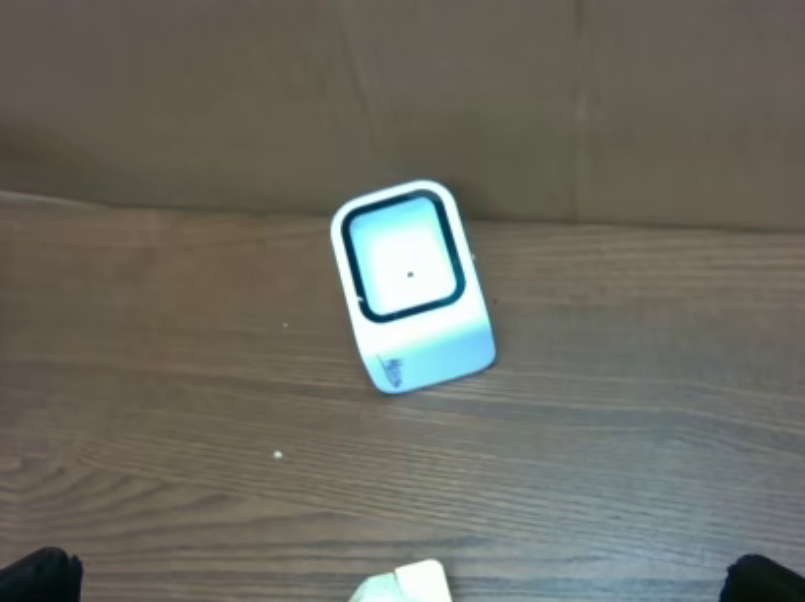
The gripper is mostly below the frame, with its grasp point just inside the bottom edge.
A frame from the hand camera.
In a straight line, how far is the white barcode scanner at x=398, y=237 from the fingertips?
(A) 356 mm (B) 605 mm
(A)
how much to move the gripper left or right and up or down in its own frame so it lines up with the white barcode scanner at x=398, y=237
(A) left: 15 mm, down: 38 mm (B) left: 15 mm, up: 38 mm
(A)
